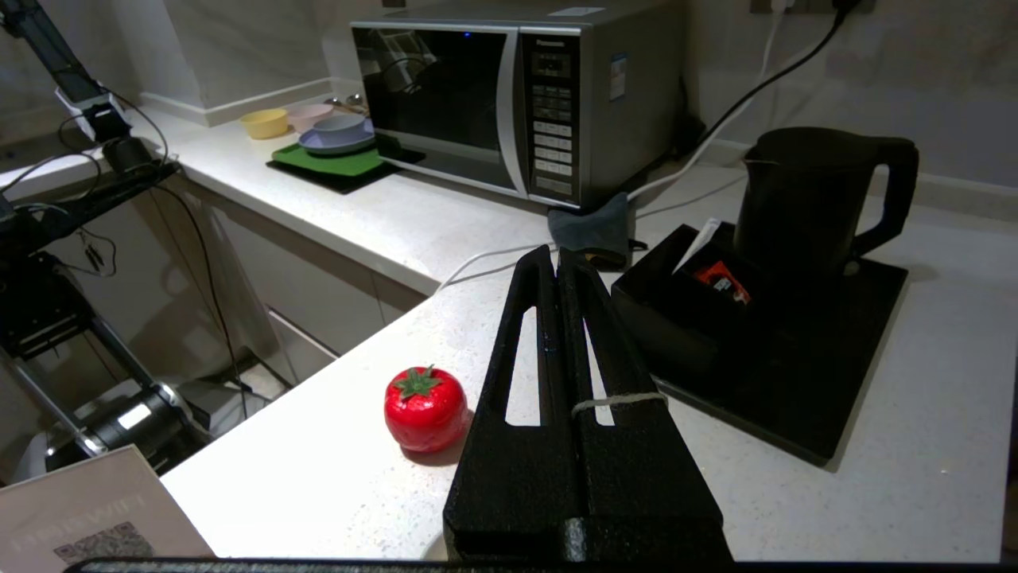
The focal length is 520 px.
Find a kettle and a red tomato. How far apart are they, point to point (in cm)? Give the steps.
Kettle: at (810, 207), depth ≈ 54.3 cm
Red tomato: at (423, 408), depth ≈ 44.8 cm
Gap across the image ≈ 43.7 cm
Depth gap = 54.3 - 44.8 = 9.5 cm
Distance = sqrt(gap across the image^2 + depth gap^2) = sqrt(43.7^2 + 9.5^2) = 44.7 cm
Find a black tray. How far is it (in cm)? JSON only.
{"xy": [828, 398], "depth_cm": 49.1}
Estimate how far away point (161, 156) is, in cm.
123.2
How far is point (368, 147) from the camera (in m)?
1.122
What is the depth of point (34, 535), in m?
0.312
